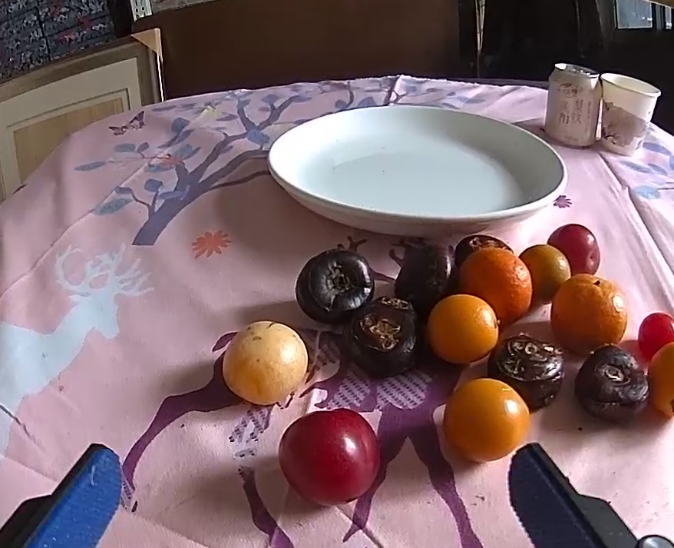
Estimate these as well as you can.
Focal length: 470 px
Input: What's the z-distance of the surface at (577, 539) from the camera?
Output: It's 7 centimeters away.
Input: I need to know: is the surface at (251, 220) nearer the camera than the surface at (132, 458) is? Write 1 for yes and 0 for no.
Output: 0
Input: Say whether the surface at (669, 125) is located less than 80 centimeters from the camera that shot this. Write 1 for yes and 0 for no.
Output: 0
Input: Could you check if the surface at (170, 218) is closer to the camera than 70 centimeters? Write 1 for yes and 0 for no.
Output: 1
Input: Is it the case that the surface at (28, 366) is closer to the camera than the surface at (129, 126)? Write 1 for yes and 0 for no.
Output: 1
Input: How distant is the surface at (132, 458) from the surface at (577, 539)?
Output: Roughly 20 centimeters.
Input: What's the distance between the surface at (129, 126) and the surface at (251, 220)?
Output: Around 40 centimeters, point to point.
